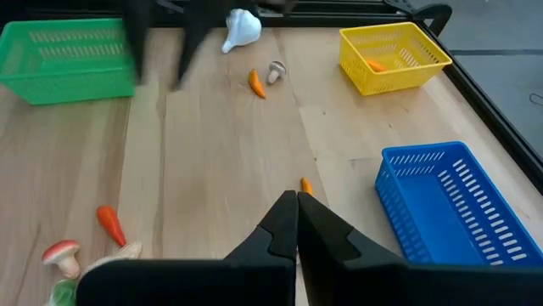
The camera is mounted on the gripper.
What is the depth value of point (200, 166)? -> 336 mm
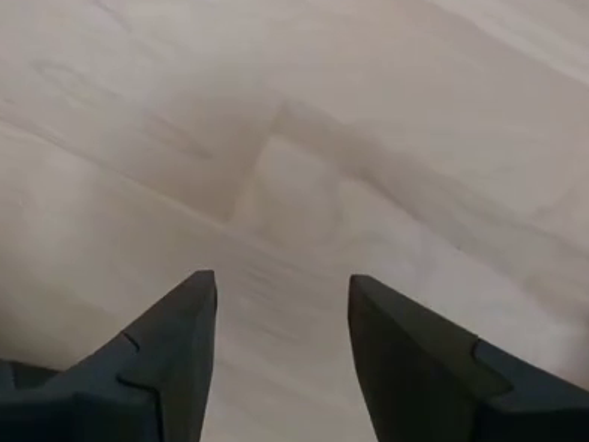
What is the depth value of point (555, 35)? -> 163 mm
